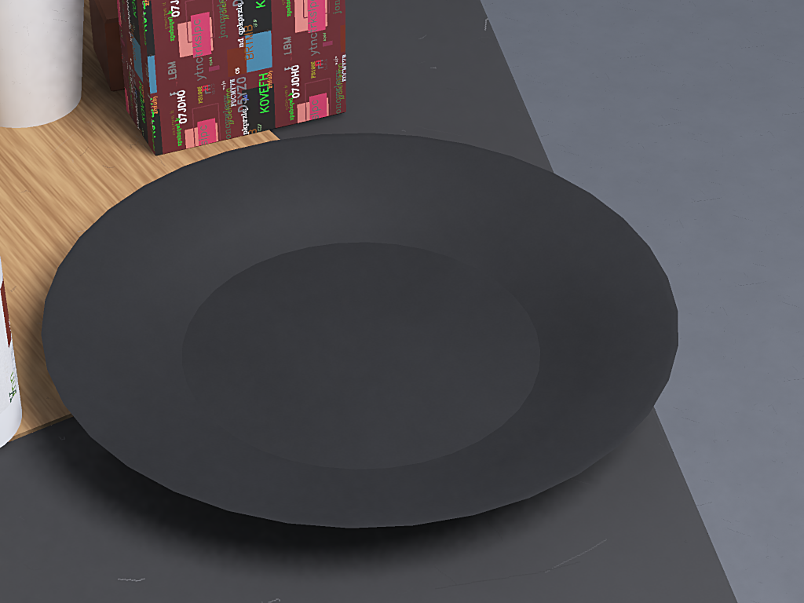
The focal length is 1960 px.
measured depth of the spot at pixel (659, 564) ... 680 mm
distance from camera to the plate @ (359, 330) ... 772 mm
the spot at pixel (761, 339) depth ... 2222 mm
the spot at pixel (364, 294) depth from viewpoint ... 790 mm
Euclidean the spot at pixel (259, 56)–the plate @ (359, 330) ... 160 mm
